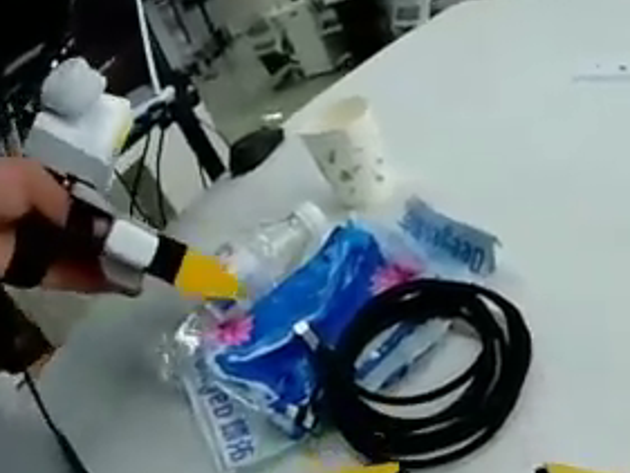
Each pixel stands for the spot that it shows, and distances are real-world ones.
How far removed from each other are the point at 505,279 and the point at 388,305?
74 millimetres

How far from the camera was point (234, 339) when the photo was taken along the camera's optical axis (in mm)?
312

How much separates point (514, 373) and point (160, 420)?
25.4cm

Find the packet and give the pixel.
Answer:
(290, 321)

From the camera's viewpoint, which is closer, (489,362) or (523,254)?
(489,362)

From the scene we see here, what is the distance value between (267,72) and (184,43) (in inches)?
48.15

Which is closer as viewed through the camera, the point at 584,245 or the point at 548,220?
the point at 584,245

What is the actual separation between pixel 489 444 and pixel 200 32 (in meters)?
5.497

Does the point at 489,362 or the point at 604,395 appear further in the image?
the point at 489,362

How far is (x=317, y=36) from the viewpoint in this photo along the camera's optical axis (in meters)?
3.863

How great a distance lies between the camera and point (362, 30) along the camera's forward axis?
10.238 feet

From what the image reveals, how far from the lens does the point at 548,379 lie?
0.201 meters

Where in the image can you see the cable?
[436,355]

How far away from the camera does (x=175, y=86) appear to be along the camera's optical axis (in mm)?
602

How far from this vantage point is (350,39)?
3207 mm

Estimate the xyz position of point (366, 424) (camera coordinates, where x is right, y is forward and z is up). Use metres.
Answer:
(0.022, 0.219, -0.092)

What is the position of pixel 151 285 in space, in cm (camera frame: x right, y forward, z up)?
(-18.6, 50.6, -5.2)

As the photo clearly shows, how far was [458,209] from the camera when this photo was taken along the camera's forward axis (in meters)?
0.347

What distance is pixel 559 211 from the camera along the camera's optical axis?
0.290 meters
